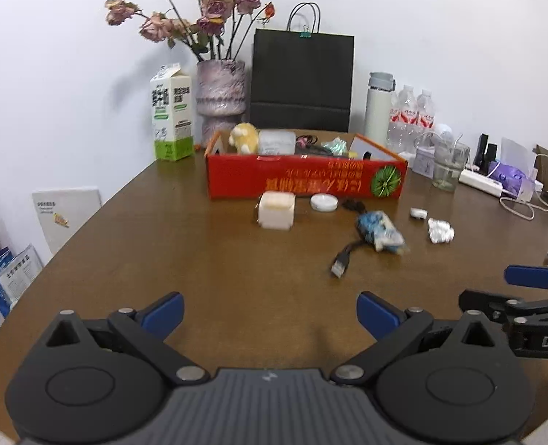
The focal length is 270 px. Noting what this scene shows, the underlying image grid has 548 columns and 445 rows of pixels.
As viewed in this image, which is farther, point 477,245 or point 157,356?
point 477,245

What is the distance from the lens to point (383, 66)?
659 mm

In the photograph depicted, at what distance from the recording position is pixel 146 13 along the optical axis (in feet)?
1.844

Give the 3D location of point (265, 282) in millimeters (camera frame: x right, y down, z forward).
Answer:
(-8, 57, 252)

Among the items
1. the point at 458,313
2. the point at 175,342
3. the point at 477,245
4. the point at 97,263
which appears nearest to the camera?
the point at 175,342

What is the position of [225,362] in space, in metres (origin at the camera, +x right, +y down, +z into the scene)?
(-0.035, 0.100, 0.173)

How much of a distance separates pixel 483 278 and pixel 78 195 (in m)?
1.179

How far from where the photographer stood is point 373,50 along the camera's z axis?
2.089 ft

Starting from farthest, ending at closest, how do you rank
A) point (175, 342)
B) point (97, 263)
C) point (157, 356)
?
point (97, 263), point (175, 342), point (157, 356)

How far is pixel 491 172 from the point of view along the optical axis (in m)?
0.561

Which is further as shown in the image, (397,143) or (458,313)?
(397,143)

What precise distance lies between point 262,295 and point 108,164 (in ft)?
2.764

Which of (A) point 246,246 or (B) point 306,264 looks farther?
(A) point 246,246

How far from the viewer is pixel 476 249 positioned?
1.016 feet

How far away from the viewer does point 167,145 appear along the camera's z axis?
1.901 feet

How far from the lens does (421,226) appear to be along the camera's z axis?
36.0 cm

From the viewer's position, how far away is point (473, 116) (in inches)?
27.79

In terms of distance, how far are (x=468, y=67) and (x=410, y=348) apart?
39.26 inches

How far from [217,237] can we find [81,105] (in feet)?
2.680

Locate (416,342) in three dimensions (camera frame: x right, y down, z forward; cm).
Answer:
(4.7, 3.9, 7.4)

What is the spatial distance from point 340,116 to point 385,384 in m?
0.670

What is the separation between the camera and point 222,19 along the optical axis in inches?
18.00

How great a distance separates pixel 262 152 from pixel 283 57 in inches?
11.97
